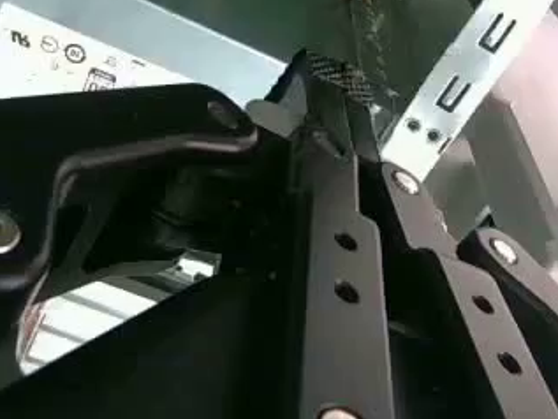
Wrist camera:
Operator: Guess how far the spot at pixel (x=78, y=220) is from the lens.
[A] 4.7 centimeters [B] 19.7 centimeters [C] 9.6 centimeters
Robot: [C] 9.6 centimeters
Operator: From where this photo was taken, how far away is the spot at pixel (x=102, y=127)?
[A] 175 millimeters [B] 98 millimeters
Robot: [B] 98 millimeters
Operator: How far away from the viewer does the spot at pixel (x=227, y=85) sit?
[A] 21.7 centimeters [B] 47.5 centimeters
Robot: [A] 21.7 centimeters
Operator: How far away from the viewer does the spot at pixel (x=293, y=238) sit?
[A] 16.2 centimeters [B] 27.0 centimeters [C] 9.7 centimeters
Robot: [C] 9.7 centimeters
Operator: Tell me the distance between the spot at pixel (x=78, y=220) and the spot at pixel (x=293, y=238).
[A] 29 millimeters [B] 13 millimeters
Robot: [A] 29 millimeters
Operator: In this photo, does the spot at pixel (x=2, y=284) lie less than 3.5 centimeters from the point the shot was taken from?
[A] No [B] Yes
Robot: [A] No
